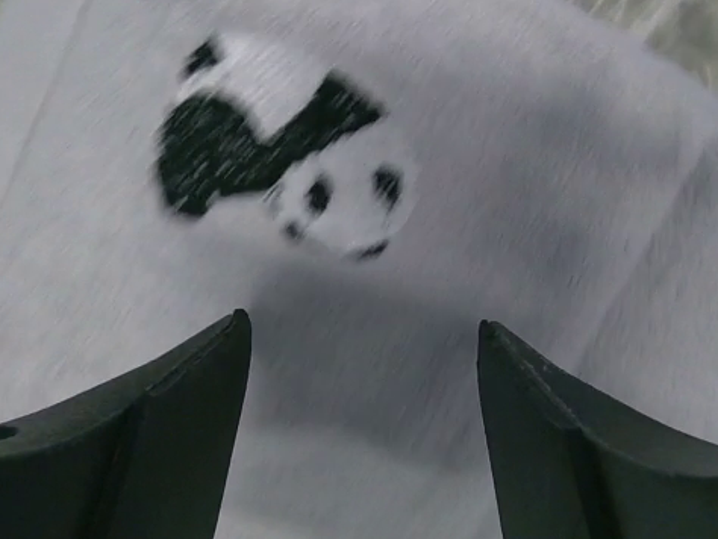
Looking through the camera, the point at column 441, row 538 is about 0.185 m away.
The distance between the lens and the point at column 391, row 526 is 0.183 m.
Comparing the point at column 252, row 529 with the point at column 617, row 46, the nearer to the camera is the point at column 617, row 46.
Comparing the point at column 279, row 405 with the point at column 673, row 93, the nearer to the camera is the point at column 673, row 93.
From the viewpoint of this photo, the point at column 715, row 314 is 0.164 m away.
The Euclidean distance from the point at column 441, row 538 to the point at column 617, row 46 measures 0.151 m.
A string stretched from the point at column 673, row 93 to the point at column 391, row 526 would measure 0.147 m.
